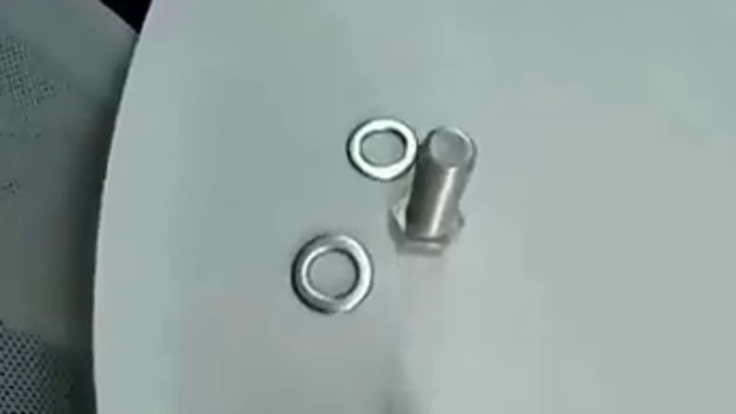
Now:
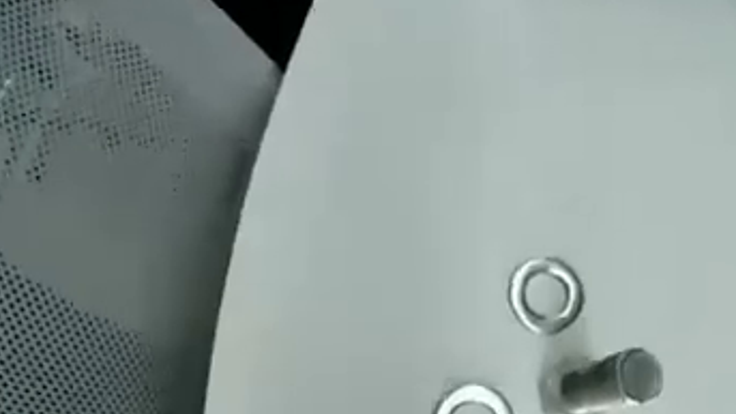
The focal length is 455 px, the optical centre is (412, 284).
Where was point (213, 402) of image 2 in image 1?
[100, 309]
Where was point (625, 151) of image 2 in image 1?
[449, 28]
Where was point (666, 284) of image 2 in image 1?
[504, 124]
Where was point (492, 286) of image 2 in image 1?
[332, 150]
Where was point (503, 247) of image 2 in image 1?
[339, 118]
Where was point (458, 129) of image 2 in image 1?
[291, 38]
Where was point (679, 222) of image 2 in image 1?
[510, 75]
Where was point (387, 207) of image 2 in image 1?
[233, 108]
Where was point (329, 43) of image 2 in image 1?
[179, 0]
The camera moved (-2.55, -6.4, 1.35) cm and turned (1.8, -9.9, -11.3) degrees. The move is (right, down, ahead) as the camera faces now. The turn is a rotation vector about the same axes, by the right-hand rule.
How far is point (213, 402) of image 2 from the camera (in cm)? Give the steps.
Match in image 1: (100, 309)
Lens distortion: too large to triangulate
Estimated depth ≈ 19.5 cm
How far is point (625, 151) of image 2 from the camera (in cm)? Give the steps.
Match in image 1: (449, 28)
Lens distortion: too large to triangulate
Estimated depth ≈ 23.1 cm
